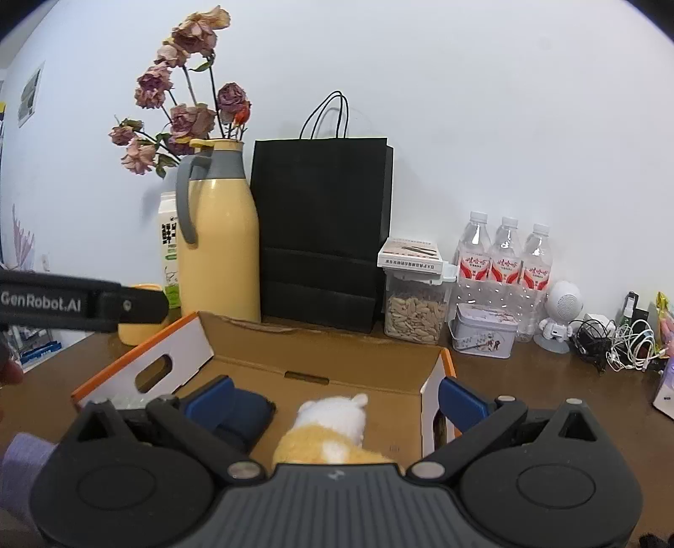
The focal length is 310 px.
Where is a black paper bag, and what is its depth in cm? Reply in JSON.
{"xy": [321, 194], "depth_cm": 49.9}
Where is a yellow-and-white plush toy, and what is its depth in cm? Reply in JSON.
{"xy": [326, 432], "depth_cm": 21.3}
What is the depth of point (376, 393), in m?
0.369
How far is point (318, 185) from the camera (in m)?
0.496
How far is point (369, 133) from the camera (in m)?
0.542
